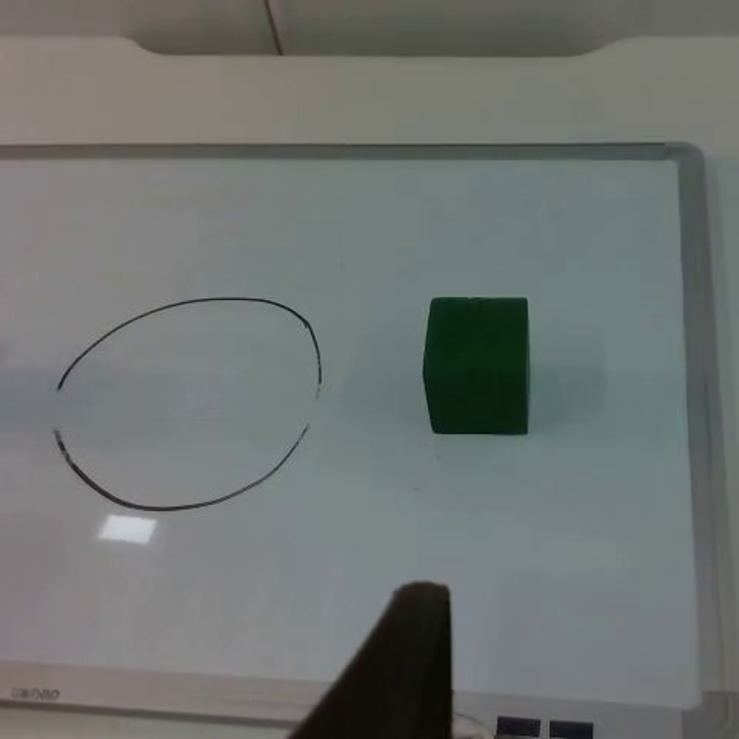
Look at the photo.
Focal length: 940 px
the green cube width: 4.8 centimetres
